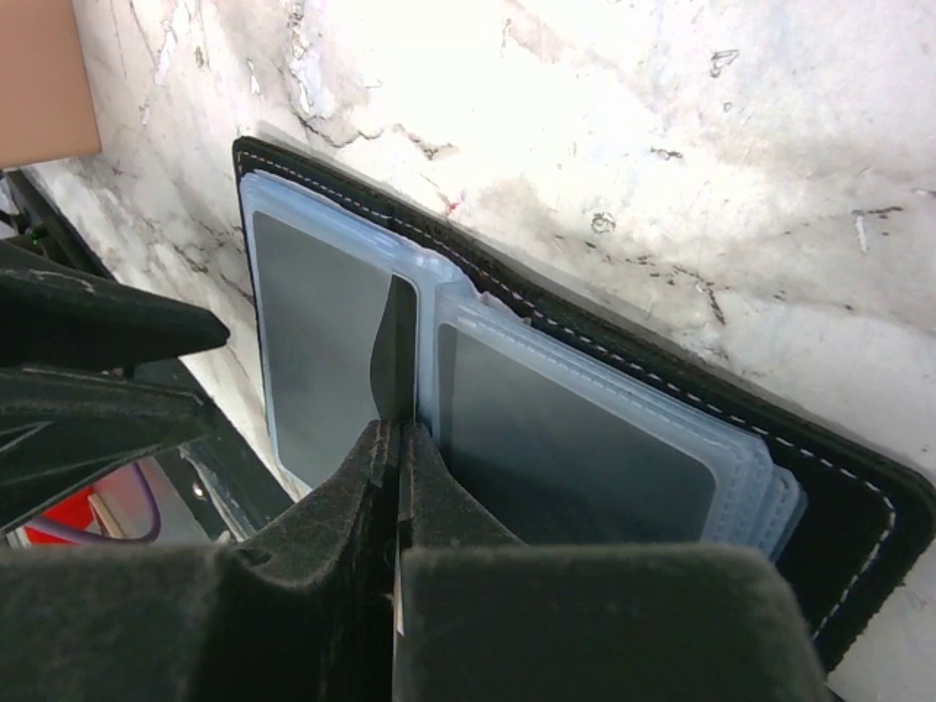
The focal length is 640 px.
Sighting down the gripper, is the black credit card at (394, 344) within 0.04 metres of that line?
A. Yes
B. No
A
